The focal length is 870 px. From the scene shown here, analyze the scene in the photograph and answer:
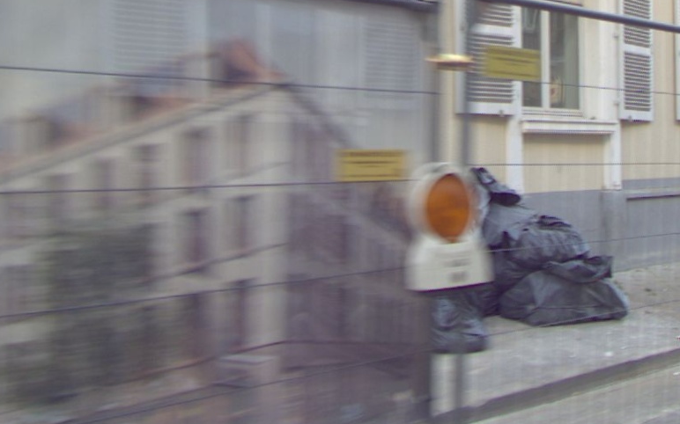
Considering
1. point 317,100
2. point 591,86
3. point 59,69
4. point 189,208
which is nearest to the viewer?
point 59,69

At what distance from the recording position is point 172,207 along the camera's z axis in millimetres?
2076

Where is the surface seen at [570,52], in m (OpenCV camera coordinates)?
(2.95, -1.96, 10.96)

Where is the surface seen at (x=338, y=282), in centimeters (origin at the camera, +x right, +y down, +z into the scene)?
(-1, 54, 701)

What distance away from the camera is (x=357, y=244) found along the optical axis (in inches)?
293

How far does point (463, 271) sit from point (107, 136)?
5914mm

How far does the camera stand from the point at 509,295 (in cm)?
803

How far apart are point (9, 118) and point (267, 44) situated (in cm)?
67

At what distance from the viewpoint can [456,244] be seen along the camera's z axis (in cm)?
781

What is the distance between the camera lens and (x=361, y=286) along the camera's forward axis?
7.17m

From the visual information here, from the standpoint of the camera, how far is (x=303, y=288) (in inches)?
276

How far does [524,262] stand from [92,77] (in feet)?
21.2

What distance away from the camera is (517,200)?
8.76 metres

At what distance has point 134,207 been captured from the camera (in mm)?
2039

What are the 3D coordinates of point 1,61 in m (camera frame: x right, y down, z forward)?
(-0.71, -0.31, 1.86)

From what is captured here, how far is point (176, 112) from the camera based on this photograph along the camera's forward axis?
212cm

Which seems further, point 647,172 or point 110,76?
point 647,172

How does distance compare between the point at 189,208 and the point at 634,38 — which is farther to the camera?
the point at 634,38

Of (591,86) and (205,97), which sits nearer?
(205,97)

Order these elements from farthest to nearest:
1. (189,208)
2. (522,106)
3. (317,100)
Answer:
(522,106) > (317,100) > (189,208)

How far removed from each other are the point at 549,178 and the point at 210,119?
8260mm

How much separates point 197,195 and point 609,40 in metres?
9.40

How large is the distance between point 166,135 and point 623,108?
375 inches
